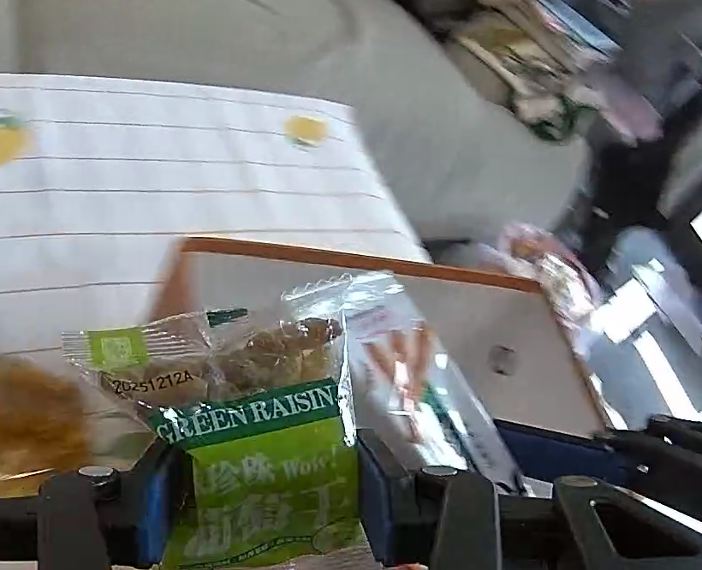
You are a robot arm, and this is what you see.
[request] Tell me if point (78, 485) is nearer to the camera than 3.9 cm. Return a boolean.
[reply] False
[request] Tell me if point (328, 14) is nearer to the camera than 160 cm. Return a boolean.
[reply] True
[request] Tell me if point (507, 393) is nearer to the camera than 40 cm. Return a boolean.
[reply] False
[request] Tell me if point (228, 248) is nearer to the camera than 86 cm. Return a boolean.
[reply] True
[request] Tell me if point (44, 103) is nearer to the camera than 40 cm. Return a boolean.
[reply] False
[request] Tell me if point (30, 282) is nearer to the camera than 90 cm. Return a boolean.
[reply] True
